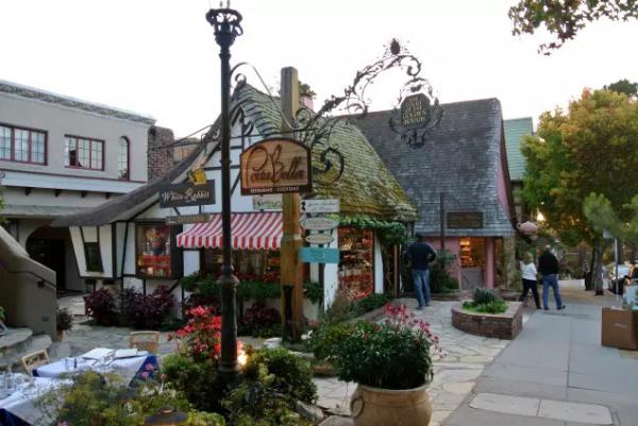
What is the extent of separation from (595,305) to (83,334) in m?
13.7

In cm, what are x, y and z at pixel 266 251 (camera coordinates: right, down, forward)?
(-120, 87, 1202)

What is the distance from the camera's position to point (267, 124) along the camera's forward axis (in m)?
11.9

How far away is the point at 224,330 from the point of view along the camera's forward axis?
5.15 metres

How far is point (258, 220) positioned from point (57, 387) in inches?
292

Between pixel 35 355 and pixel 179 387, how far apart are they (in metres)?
2.24

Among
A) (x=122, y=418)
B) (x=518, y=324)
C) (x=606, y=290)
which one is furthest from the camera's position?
(x=606, y=290)

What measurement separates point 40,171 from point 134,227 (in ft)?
26.0

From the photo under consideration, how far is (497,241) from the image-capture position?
65.3ft

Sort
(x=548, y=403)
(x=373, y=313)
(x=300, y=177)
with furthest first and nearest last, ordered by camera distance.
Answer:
(x=373, y=313) → (x=300, y=177) → (x=548, y=403)

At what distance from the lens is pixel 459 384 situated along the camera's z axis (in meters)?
6.95

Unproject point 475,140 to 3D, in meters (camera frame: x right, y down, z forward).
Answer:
(5.85, -2.70, 19.70)

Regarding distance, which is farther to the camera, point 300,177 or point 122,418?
point 300,177

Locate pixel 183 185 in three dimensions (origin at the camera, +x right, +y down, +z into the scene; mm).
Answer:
(-2504, -511, 9750)

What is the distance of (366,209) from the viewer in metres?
13.2

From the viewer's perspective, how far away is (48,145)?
19469 millimetres

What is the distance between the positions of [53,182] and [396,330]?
1765 centimetres

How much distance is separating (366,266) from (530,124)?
16.8 m

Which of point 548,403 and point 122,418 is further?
point 548,403

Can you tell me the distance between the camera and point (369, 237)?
14094mm

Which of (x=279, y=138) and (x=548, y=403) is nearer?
(x=548, y=403)

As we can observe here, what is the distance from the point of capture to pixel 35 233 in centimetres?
2175

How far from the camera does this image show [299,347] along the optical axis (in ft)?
27.5
